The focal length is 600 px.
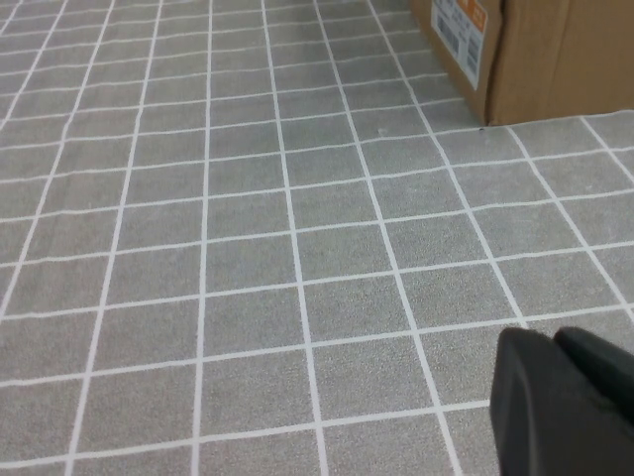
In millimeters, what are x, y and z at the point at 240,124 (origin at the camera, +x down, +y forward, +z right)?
(-87, 414, -50)

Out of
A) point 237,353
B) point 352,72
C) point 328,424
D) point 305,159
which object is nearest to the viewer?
point 328,424

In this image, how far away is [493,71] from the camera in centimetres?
36.4

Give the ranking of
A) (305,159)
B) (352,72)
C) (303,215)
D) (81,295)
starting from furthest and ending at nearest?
(352,72), (305,159), (303,215), (81,295)

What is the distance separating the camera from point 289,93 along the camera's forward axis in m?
0.441

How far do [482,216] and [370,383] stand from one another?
12.4cm

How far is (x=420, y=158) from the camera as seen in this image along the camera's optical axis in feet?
1.213

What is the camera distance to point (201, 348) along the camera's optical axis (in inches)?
10.73

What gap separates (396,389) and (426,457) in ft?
0.103

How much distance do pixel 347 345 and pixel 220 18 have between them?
39.5cm

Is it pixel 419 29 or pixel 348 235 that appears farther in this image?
pixel 419 29

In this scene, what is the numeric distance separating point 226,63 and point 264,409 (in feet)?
1.061

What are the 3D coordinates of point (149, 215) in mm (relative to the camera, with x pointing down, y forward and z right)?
(-21, 346, -94)

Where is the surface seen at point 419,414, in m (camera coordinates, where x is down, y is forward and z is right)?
(0.065, 0.241, 0.043)

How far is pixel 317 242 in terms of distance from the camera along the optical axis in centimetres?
32.0

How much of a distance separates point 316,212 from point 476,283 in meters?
0.098

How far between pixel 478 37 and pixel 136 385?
0.281 metres

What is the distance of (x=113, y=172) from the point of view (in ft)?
1.248

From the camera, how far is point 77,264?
319 millimetres

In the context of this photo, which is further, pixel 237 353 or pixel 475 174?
pixel 475 174

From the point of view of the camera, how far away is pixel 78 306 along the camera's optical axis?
0.297m

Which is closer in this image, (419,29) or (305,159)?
(305,159)

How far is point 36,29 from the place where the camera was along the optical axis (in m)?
0.561
